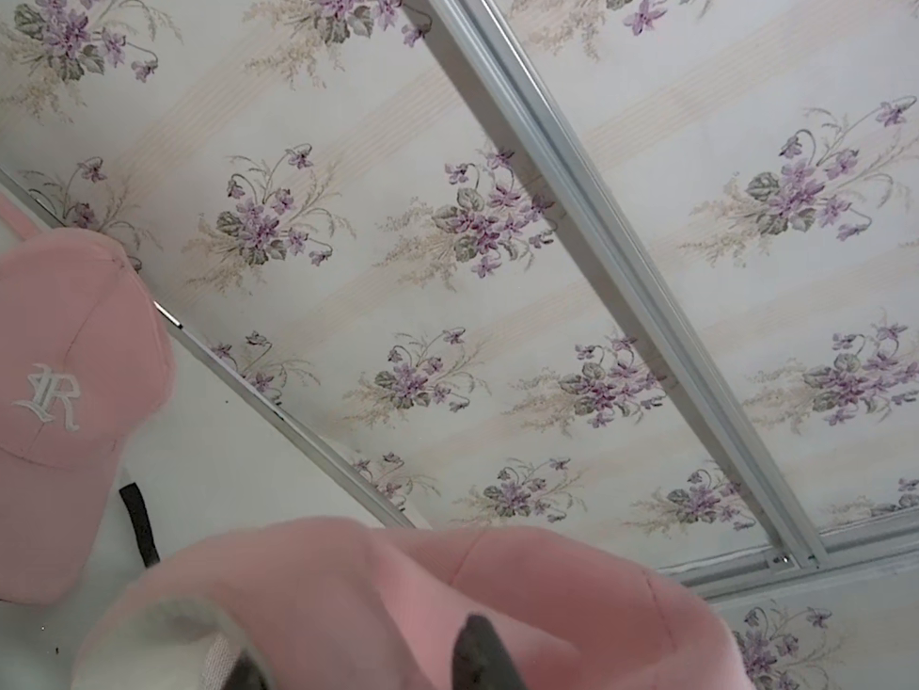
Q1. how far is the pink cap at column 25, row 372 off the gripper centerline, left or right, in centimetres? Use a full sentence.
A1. Lining my fingers up with the pink cap at column 25, row 372 takes a sideways move of 23.4 centimetres to the left.

